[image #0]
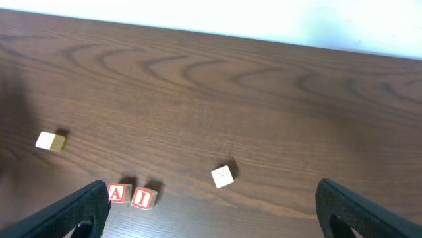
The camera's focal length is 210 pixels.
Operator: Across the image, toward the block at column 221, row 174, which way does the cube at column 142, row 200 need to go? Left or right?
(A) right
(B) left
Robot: A
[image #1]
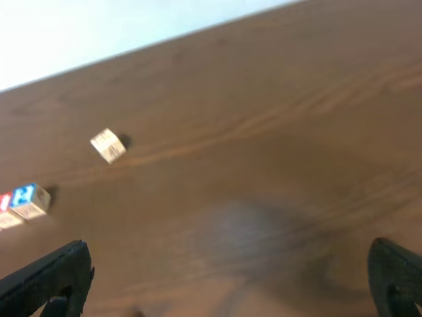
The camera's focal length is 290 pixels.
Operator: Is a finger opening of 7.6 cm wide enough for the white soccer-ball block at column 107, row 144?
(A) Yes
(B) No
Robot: A
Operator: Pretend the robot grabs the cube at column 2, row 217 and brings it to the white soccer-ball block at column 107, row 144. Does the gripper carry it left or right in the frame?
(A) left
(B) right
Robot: B
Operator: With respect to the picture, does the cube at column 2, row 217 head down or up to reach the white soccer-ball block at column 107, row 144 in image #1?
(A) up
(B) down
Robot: A
